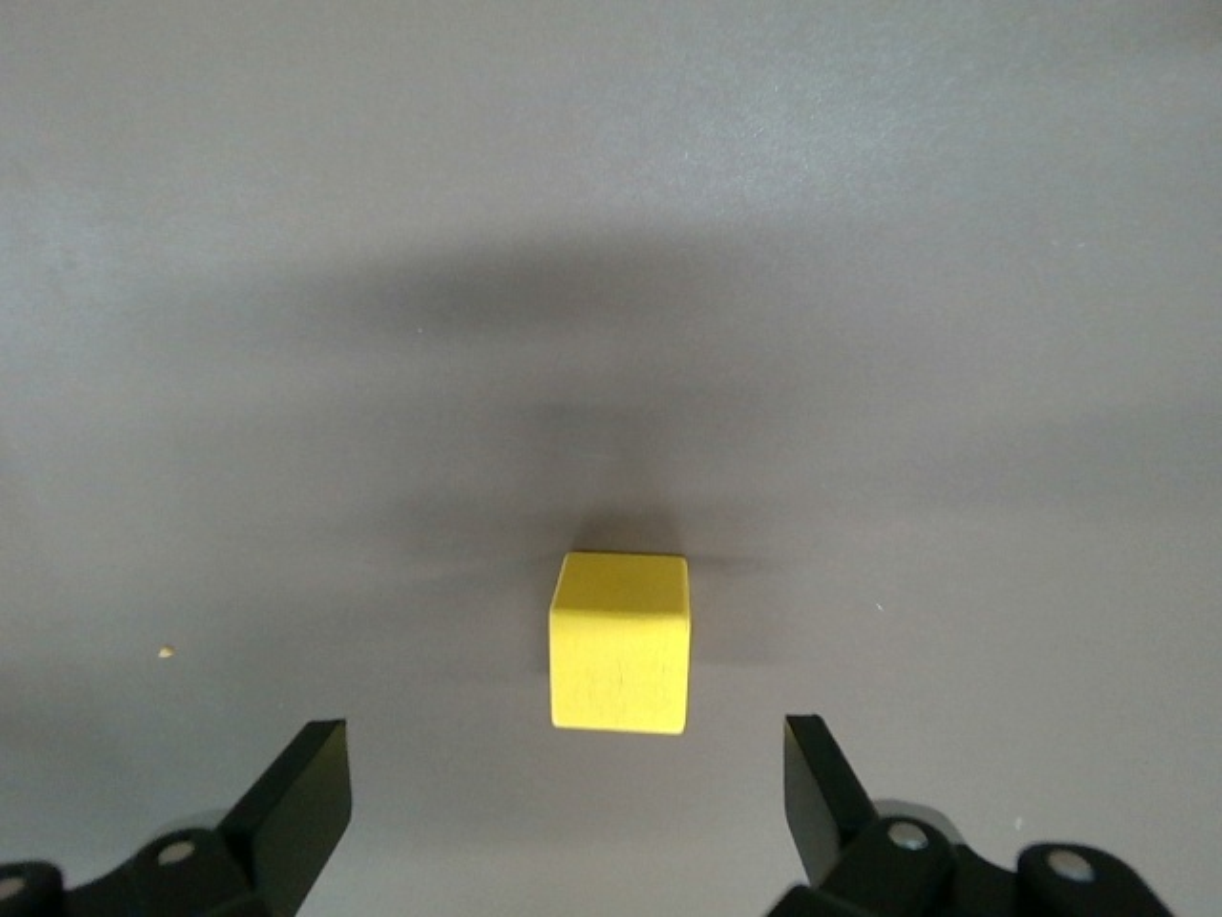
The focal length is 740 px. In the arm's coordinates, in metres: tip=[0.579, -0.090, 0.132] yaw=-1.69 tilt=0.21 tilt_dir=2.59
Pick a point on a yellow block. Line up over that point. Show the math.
Yellow block: pixel (621, 619)
Going straight down, the gripper lands at: (615, 507)
Gap right in the image ≈ 0.005 m
Gap up in the image ≈ -0.023 m
Image right, in the arm's axes = (cos(yaw), sin(yaw)) = (cos(-1.69), sin(-1.69)) = (-0.119, -0.993)
Image up, in the arm's axes = (-sin(yaw), cos(yaw)) = (0.993, -0.119)
Move = gap right * image right + gap up * image up = 0.005 * (-0.119, -0.993) + (-0.023) * (0.993, -0.119) = (-0.023, -0.002) m
New position = tip + move = (0.579, -0.090) + (-0.023, -0.002) = (0.556, -0.092) m
Length of the move = sqrt((-0.023)^2 + (-0.002)^2) = 0.023 m
Lined up before the move (within 0.02 m)? 0.023 >= 0.02, so no
